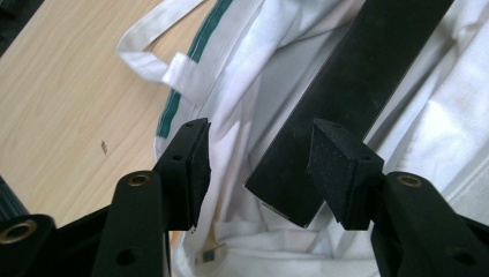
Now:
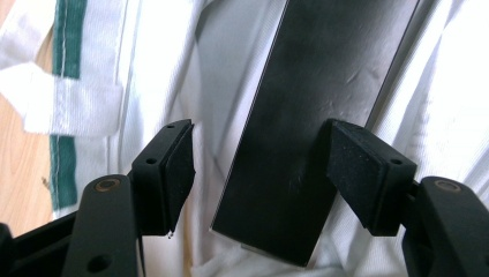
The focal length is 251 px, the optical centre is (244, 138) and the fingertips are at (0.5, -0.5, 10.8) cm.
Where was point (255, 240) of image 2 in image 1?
[272, 202]
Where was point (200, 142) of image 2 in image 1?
[246, 134]
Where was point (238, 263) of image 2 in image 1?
[249, 234]
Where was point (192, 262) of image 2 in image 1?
[218, 218]
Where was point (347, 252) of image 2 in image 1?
[338, 240]
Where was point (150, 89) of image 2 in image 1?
[229, 86]
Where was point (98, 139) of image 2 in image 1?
[191, 103]
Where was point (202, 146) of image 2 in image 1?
[247, 137]
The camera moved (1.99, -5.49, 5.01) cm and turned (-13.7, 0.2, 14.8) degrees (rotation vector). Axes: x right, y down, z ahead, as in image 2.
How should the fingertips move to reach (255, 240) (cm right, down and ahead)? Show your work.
Same point in image 1: (272, 202)
Lens distortion: small
Corrected for the turn = (272, 202) rotated by (13.7, -0.2, -14.8) degrees = (278, 132)
Parallax in y = 132 - 240 = -108 px
Pixels from centre = 132 - 138 = -6 px
Depth = (focal length * move down - pixels from centre * move ahead) / parallax = (251 * (-5.49) - (-6) * 5.01) / (-108) = (-1377.99 - (-30.06)) / (-108) = -1347.93 / (-108) = 12.5 cm
Right of the camera = (x - centre x) * depth / focal length = (255 - 244) * 12.5 / 251 = 0.5 cm
Down from the camera = (y - centre y) * depth / focal length = (240 - 138) * 12.5 / 251 = 5.1 cm
From the fingertips = (right, down, depth) - fingertips = (0.5, 5.1, 12.5) - (0.5, -0.5, 10.8) = (0.0, 5.6, 1.7) cm
Between the fingers? no
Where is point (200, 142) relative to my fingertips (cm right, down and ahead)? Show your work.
Same point in image 1: (246, 134)
Lens distortion: small
Corrected for the turn = (246, 134) rotated by (13.7, -0.2, -14.8) degrees = (236, 73)
Parallax in y = 73 - 142 = -69 px
Pixels from centre = 73 - 138 = -65 px
Depth = (focal length * move down - pixels from centre * move ahead) / parallax = (251 * (-5.49) - (-65) * 5.01) / (-69) = (-1377.99 - (-325.65)) / (-69) = -1052.34 / (-69) = 15.3 cm
Right of the camera = (x - centre x) * depth / focal length = (200 - 244) * 15.3 / 251 = -2.7 cm
Down from the camera = (y - centre y) * depth / focal length = (142 - 138) * 15.3 / 251 = 0.2 cm
From the fingertips = (right, down, depth) - fingertips = (-2.7, 0.2, 15.3) - (0.5, -0.5, 10.8) = (-3.2, 0.7, 4.5) cm
Between the fingers? no
